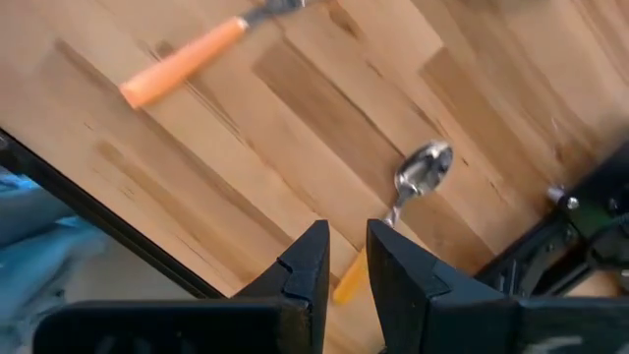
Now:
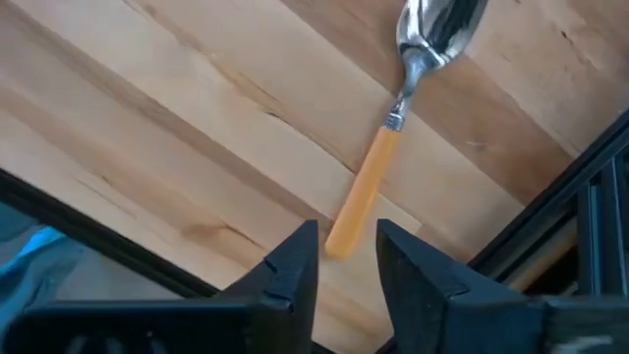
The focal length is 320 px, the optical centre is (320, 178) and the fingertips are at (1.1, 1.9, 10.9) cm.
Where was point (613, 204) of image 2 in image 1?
[510, 288]
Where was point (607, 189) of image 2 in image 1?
[509, 280]
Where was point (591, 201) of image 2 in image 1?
[500, 285]
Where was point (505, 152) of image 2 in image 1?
[455, 247]
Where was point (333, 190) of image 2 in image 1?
[343, 260]
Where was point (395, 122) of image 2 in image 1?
[389, 224]
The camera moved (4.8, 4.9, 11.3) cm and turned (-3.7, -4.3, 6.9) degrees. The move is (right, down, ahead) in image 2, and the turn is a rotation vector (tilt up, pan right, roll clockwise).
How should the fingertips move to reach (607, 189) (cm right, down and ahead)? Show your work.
In image 1: (509, 280)
Lens distortion: small
With the camera's turn undone = (509, 280) rotated by (3.7, 4.3, -6.9) degrees = (550, 237)
Disparity in x = 550 - 607 = -57 px
Pixels from centre = 550 - 320 = 230 px
Depth = (focal length * move right - pixels from centre * move ahead) / disparity = (320 * 4.8 - 230 * 11.3) / (-57) = (1536 - 2599) / (-57) = -1063 / (-57) = 18.6 cm
Right of the camera: about 16.9 cm
Down from the camera: about 0.7 cm
Offset = (right, down, depth) - fingertips = (16.9, 0.7, 18.6) - (1.1, 1.9, 10.9) = (15.8, -1.2, 7.7) cm
Between the fingers? no
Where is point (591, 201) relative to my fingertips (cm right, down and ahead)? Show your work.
In image 1: (500, 285)
Lens distortion: small
With the camera's turn undone = (500, 285) rotated by (3.7, 4.3, -6.9) degrees = (540, 243)
Disparity in x = 540 - 591 = -51 px
Pixels from centre = 540 - 320 = 220 px
Depth = (focal length * move right - pixels from centre * move ahead) / disparity = (320 * 4.8 - 220 * 11.3) / (-51) = (1536 - 2486) / (-51) = -950 / (-51) = 18.6 cm
Right of the camera: about 15.9 cm
Down from the camera: about 1.3 cm
Offset = (right, down, depth) - fingertips = (15.9, 1.3, 18.6) - (1.1, 1.9, 10.9) = (14.8, -0.6, 7.7) cm
Between the fingers? no
